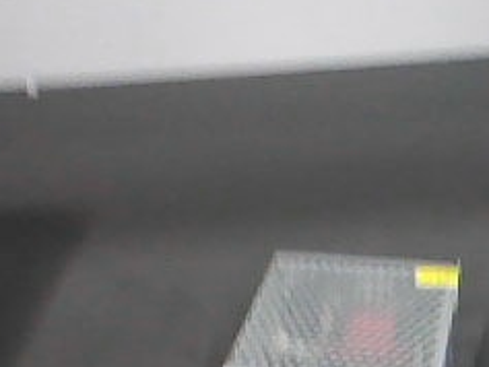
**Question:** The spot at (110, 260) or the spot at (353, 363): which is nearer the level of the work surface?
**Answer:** spot at (110, 260)

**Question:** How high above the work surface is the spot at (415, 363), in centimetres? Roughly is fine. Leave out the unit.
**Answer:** 4

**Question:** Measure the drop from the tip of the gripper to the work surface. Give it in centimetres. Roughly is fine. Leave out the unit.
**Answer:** 23

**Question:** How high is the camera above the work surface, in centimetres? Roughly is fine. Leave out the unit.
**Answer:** 32

